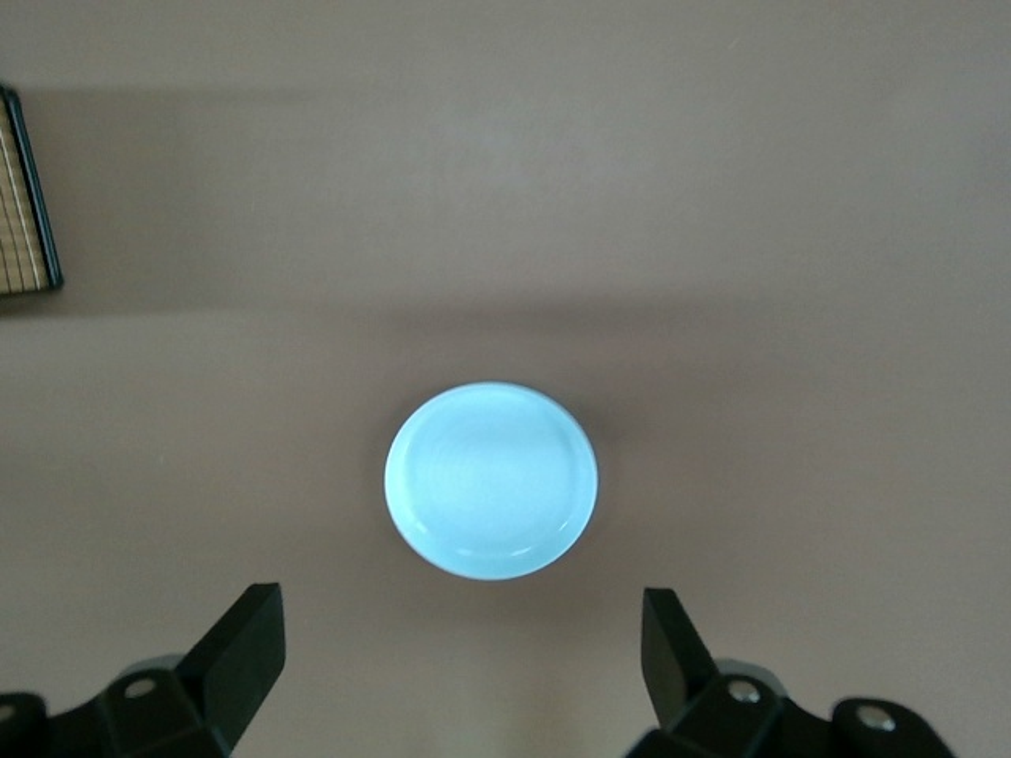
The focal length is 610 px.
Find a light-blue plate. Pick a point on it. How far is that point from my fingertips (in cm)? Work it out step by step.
Where the fingertips would meet: pixel (469, 603), depth: about 16.4 cm
Light-blue plate: pixel (490, 465), depth: about 55.0 cm
Forward = object depth - fingertip depth = 55.0 - 16.4 = 38.6 cm
Right of the fingertips: about -0.6 cm
Down from the fingertips: about 1.5 cm
Total distance = sqrt(forward^2 + right^2 + down^2) = sqrt(38.6^2 + (-0.6)^2 + 1.5^2) = 38.6 cm
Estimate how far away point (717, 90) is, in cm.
47.4
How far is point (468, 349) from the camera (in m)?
0.527
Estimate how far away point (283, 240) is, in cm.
50.7
